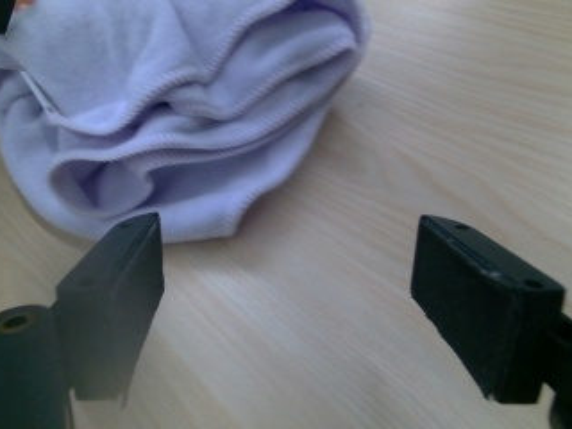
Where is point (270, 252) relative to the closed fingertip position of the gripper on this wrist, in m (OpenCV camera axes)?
(-0.007, 0.012, 0.072)

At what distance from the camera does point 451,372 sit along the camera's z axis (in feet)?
0.49

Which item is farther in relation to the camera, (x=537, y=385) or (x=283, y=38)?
(x=283, y=38)

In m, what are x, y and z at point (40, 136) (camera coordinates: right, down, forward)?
(-0.133, -0.042, 0.199)

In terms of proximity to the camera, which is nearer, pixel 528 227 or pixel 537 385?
pixel 537 385

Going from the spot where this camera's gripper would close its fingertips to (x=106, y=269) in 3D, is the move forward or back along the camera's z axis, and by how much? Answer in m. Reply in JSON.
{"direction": "back", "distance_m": 0.042}

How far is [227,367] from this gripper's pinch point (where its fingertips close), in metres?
0.07

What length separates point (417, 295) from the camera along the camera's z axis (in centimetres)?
10.7

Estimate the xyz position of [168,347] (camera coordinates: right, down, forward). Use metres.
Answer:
(-0.050, 0.056, 0.160)

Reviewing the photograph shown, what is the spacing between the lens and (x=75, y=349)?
6.6cm

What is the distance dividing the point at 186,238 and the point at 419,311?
0.358 feet

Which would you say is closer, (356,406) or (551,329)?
(551,329)

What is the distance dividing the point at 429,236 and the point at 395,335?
0.248ft

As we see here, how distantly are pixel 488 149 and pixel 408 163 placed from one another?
4.2 centimetres

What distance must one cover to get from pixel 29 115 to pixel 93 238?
79 millimetres

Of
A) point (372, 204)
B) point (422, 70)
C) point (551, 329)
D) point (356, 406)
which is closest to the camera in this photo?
point (551, 329)

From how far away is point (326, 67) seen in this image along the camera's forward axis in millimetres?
189

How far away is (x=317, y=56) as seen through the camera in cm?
17.8

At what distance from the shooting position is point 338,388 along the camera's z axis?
0.483 ft

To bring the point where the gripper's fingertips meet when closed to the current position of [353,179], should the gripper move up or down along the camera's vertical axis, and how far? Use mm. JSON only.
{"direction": "up", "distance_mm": 25}

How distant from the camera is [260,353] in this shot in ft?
0.52

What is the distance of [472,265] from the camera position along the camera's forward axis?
8.1 centimetres

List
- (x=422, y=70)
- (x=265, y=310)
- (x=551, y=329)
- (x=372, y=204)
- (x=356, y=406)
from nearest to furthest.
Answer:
(x=551, y=329) → (x=356, y=406) → (x=265, y=310) → (x=372, y=204) → (x=422, y=70)

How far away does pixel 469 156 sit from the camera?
211 millimetres

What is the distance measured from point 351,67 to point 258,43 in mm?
48

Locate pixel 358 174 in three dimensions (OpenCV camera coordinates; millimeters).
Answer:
(38, -21, 209)

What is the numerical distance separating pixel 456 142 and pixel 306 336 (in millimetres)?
135
